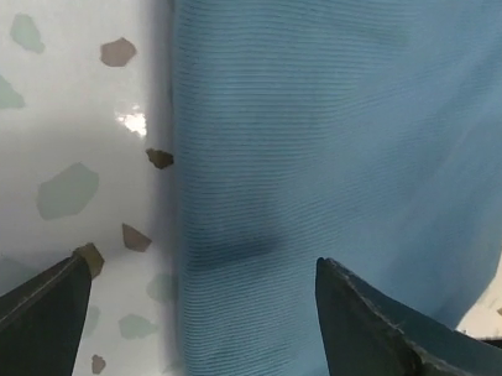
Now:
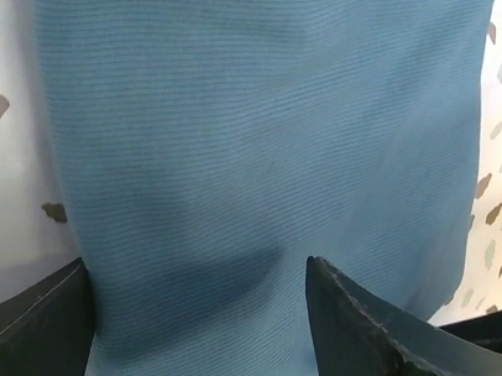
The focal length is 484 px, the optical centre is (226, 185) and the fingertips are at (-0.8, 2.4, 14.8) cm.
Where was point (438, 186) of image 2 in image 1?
[484, 186]
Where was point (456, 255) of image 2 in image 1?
[490, 255]
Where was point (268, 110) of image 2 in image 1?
[363, 104]
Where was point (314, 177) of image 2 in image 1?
[388, 167]
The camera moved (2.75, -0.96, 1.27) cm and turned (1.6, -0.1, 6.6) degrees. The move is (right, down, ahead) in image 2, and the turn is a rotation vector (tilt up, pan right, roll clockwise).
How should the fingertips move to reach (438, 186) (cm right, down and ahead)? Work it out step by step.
Match in image 1: (484, 186)
Lens distortion: small
Corrected for the turn = (484, 186) rotated by (-1.6, 0.1, -6.6) degrees = (484, 170)
Parallax in x = 484 - 438 = 46 px
Pixels from centre = 484 - 226 = 258 px
Depth = (focal length * move right - pixels from centre * move ahead) / parallax = (484 * 2.75 - 258 * 1.27) / 46 = (1331 - 327.66) / 46 = 1003.34 / 46 = 21.8 cm
Right of the camera = (x - centre x) * depth / focal length = (438 - 226) * 21.8 / 484 = 9.5 cm
Down from the camera = (y - centre y) * depth / focal length = (186 - 185) * 21.8 / 484 = 0.0 cm
Offset = (right, down, depth) - fingertips = (9.5, 0.0, 21.8) - (-0.8, 2.4, 14.8) = (10.3, -2.4, 7.0) cm
Would the fingertips close on that exact spot? no
